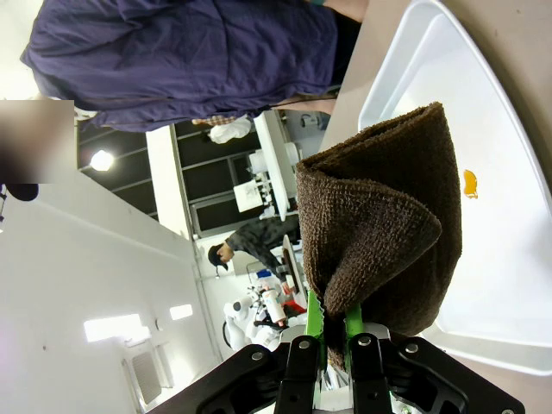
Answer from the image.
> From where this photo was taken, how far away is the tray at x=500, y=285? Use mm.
248
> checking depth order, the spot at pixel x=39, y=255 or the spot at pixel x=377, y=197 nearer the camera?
spot at pixel x=377, y=197
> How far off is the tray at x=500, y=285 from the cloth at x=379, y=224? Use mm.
248
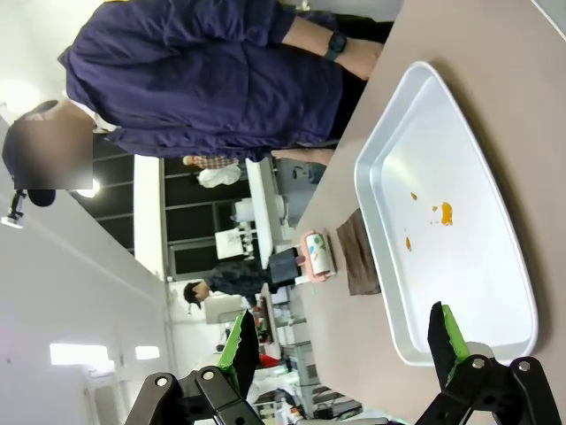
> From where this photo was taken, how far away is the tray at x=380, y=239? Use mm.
530
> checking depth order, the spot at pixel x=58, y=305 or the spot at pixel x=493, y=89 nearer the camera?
spot at pixel x=493, y=89
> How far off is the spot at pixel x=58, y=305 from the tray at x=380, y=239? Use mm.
2559
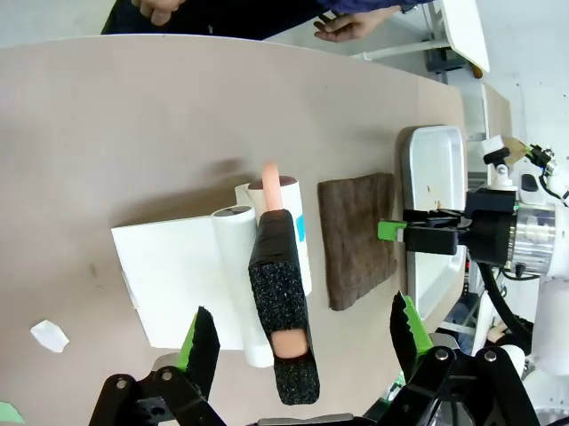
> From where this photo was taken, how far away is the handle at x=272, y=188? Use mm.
225
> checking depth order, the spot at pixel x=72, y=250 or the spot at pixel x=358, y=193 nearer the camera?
spot at pixel x=72, y=250
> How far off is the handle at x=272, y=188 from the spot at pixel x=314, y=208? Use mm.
146
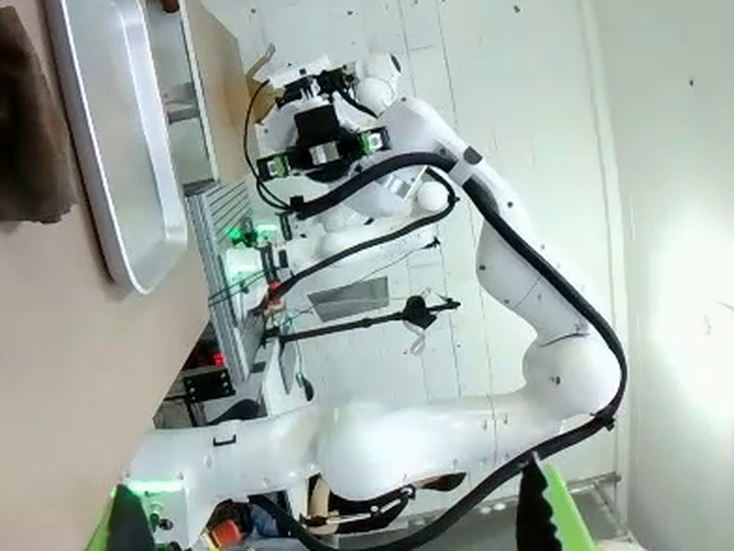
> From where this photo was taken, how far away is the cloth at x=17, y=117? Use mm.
436
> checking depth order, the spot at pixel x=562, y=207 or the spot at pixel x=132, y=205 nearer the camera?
spot at pixel x=132, y=205
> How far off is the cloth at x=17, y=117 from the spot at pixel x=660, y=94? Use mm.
2792
